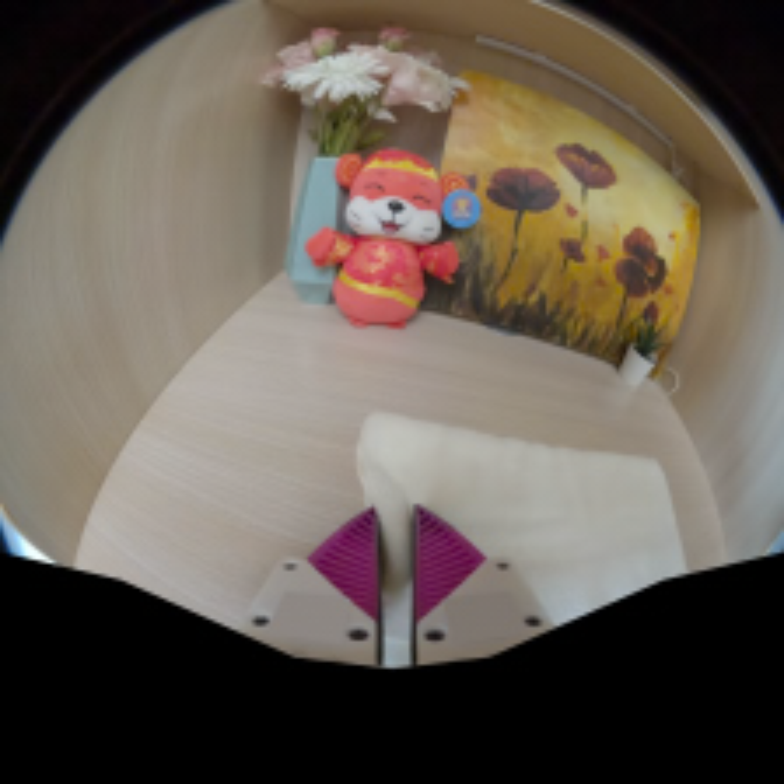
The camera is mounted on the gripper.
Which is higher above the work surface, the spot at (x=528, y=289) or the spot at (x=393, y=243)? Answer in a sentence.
It's the spot at (x=393, y=243).
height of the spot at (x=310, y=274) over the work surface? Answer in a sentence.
It's 0.050 m up.
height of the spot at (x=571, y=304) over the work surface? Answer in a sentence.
Its height is 0.069 m.
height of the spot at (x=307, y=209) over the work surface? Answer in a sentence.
It's 0.130 m up.
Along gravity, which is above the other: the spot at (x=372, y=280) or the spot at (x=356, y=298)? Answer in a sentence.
The spot at (x=372, y=280) is higher.
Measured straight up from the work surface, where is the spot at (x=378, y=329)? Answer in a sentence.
Its height is 0.000 m.
